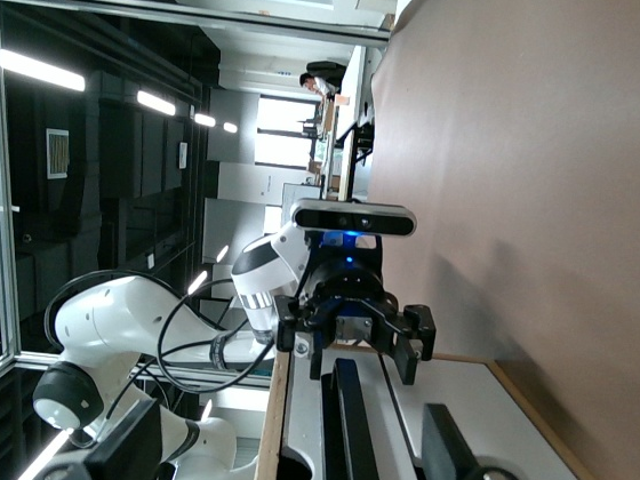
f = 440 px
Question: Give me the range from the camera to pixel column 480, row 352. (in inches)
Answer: 18.3 inches.

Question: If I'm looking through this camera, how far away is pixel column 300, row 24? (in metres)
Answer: 1.270 metres.

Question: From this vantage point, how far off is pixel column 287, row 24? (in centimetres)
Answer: 126.7 centimetres.

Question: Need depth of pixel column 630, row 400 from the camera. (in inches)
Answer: 9.9 inches.

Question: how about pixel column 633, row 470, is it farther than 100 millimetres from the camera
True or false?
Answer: True.

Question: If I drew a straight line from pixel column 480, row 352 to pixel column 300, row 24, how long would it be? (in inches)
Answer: 43.9 inches.

